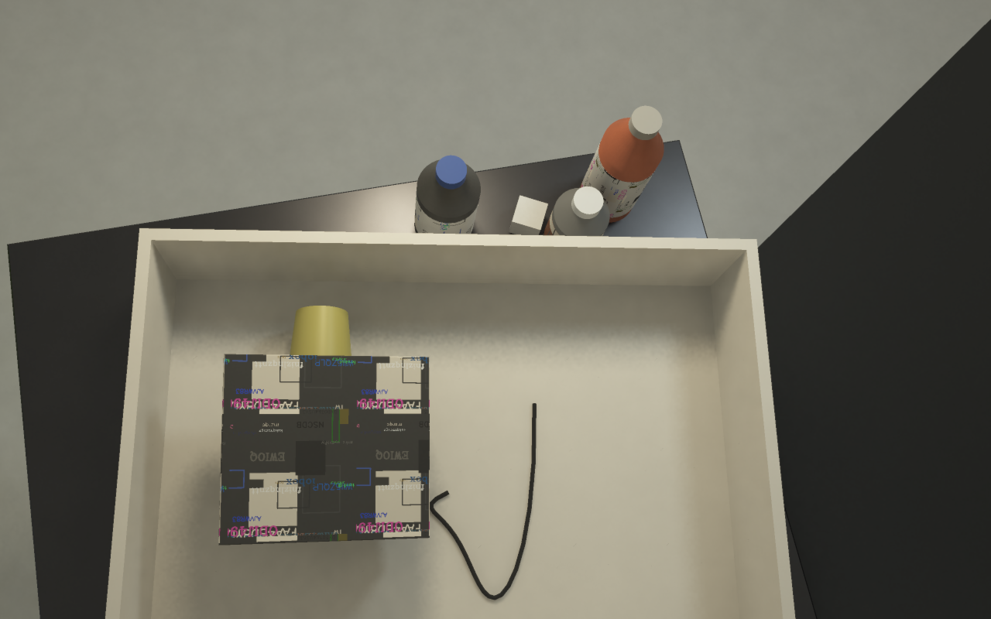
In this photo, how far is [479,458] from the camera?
3.359 ft

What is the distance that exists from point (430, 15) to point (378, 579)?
1368mm

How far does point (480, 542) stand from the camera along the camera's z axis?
3.279ft

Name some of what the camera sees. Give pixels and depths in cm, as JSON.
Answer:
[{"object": "block", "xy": [528, 217], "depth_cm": 107.5}]

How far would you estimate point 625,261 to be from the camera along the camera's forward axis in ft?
3.343

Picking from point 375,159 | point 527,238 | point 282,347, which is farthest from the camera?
point 375,159

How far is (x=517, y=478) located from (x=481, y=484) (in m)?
0.037

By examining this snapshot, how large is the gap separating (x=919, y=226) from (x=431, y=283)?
2.053 feet

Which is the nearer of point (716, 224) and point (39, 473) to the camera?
point (39, 473)

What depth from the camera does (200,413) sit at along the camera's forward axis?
1.008 metres

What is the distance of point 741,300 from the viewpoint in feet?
3.306

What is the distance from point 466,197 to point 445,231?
0.057 m

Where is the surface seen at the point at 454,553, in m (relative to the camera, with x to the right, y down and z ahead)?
(-0.041, 0.244, 0.994)

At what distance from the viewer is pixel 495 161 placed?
1957 millimetres

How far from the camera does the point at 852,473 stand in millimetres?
1526

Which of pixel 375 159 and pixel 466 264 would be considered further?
pixel 375 159

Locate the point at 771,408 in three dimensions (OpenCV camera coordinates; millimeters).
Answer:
(263, 95, 949)

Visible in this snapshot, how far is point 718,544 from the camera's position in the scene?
1024mm
